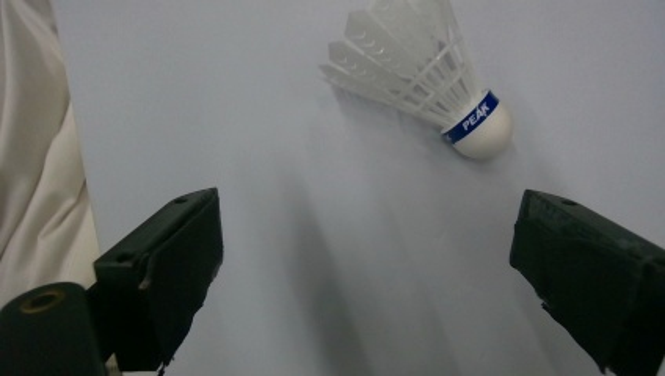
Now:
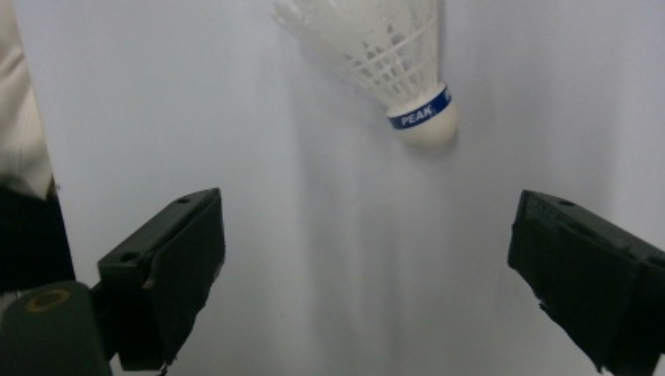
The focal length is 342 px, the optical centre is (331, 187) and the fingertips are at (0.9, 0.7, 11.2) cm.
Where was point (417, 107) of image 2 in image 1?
[469, 112]
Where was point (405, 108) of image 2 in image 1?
[457, 120]
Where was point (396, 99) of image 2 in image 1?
[444, 117]
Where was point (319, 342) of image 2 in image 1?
out of view
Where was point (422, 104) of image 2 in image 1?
[473, 108]
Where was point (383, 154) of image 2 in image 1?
[442, 171]
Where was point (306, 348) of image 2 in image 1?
out of view
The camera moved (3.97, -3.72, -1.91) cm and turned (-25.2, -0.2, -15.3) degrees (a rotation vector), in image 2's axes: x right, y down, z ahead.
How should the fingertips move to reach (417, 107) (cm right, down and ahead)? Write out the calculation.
Same point in image 1: (469, 112)
Lens distortion: small
With the camera's turn undone = (469, 112) rotated by (25.2, 0.2, 15.3) degrees = (538, -21)
Disparity in y = -21 - 107 = -128 px
Pixels from centre = -21 - 187 = -208 px
Depth = (focal length * move down - pixels from centre * move ahead) / disparity = (342 * (-3.72) - (-208) * (-1.91)) / (-128) = (-1272.24 - 397.28) / (-128) = -1669.52 / (-128) = 13.0 cm
Right of the camera = (x - centre x) * depth / focal length = (417 - 331) * 13.0 / 342 = 3.3 cm
Down from the camera = (y - centre y) * depth / focal length = (107 - 187) * 13.0 / 342 = -3.0 cm
Offset = (right, down, depth) - fingertips = (3.3, -3.0, 13.0) - (0.9, 0.7, 11.2) = (2.4, -3.7, 1.8) cm
Between the fingers? no
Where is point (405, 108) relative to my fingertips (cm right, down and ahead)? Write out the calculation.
Same point in image 1: (457, 120)
Lens distortion: small
With the camera's turn undone = (457, 120) rotated by (25.2, 0.2, 15.3) degrees = (520, -14)
Disparity in y = -14 - 108 = -122 px
Pixels from centre = -14 - 187 = -201 px
Depth = (focal length * move down - pixels from centre * move ahead) / disparity = (342 * (-3.72) - (-201) * (-1.91)) / (-122) = (-1272.24 - 383.91) / (-122) = -1656.15 / (-122) = 13.6 cm
Right of the camera = (x - centre x) * depth / focal length = (405 - 331) * 13.6 / 342 = 2.9 cm
Down from the camera = (y - centre y) * depth / focal length = (108 - 187) * 13.6 / 342 = -3.1 cm
Offset = (right, down, depth) - fingertips = (2.9, -3.1, 13.6) - (0.9, 0.7, 11.2) = (2.0, -3.8, 2.4) cm
Between the fingers? no
